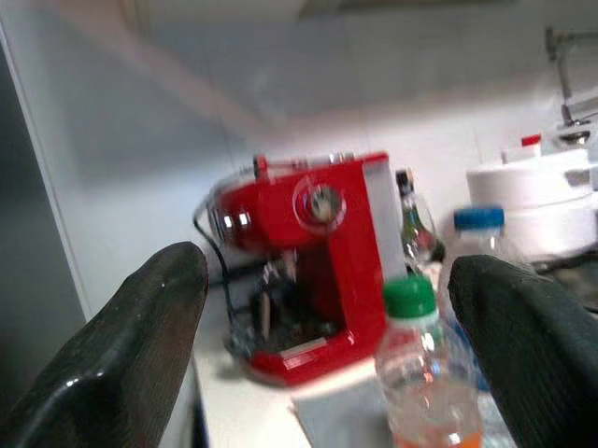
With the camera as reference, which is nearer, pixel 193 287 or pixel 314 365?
pixel 193 287

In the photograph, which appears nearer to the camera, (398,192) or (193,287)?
(193,287)

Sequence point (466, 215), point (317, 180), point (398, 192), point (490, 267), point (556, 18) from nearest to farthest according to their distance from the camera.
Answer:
1. point (490, 267)
2. point (466, 215)
3. point (317, 180)
4. point (398, 192)
5. point (556, 18)

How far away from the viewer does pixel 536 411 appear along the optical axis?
2.59 inches

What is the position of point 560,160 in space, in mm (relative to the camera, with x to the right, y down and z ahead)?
(405, -102, 595)

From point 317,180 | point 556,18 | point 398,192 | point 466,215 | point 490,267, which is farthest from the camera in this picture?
point 556,18

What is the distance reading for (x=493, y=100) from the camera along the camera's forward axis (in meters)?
0.879

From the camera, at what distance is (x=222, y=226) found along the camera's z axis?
522mm

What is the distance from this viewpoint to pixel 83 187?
23.29 inches

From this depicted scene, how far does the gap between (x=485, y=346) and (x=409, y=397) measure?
0.142m

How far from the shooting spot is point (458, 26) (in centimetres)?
85.2

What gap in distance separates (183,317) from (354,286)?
0.445m

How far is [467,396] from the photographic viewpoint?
21.6 cm

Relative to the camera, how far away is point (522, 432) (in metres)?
0.070

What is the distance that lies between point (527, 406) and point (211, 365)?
23.49 inches

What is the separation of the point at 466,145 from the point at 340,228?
0.515 meters

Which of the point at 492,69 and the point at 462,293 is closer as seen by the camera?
the point at 462,293

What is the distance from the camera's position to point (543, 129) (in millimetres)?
924

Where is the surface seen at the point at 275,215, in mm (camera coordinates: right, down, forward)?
(-34, -12, 470)

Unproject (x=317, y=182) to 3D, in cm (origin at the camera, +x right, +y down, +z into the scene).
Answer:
(1.9, -5.4, 48.9)

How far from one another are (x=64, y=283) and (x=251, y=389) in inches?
12.26

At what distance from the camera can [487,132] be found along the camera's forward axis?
874 millimetres

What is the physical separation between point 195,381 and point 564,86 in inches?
42.06
